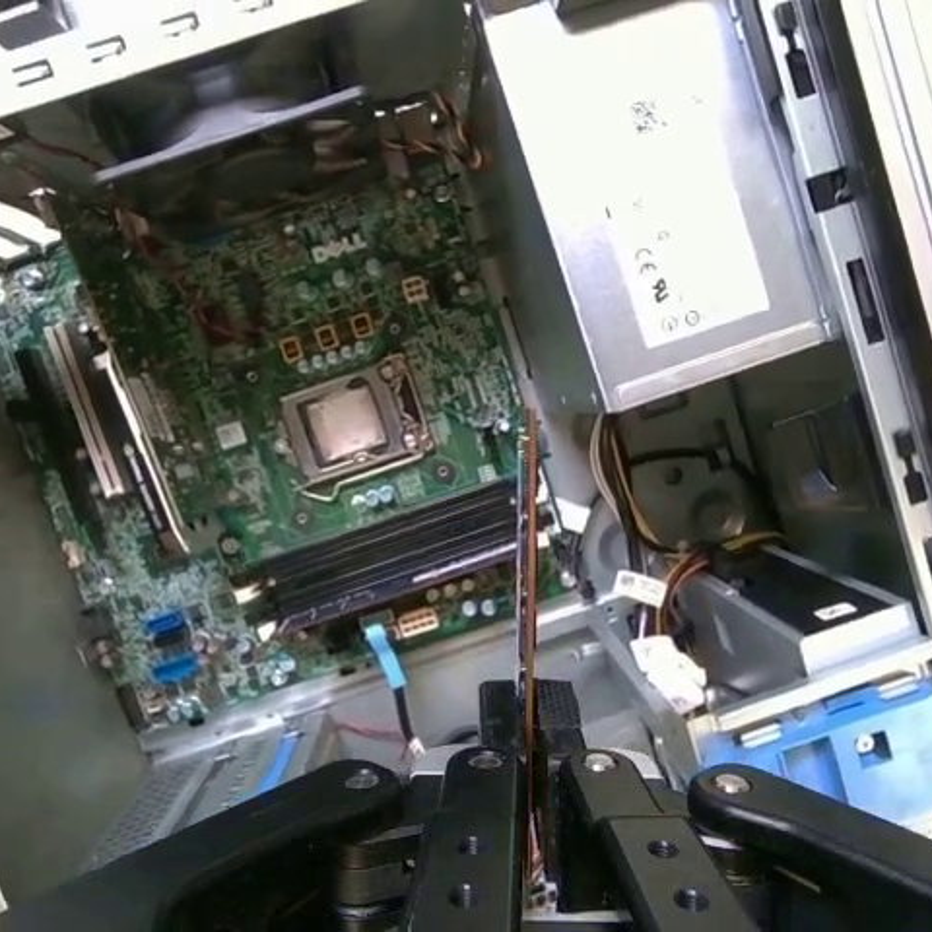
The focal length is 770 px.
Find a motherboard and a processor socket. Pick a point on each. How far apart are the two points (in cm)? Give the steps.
Motherboard: at (265, 412), depth ≈ 38.5 cm
Processor socket: at (352, 426), depth ≈ 38.3 cm
Difference in the image plane ≈ 4.5 cm
Depth difference = 38.5 - 38.3 = 0.2 cm
Total distance = sqrt(difference in the image plane^2 + depth difference^2) = sqrt(4.5^2 + 0.2^2) = 4.5 cm
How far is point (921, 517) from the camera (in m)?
0.25
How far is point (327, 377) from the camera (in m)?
0.38
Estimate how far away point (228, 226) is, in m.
0.32
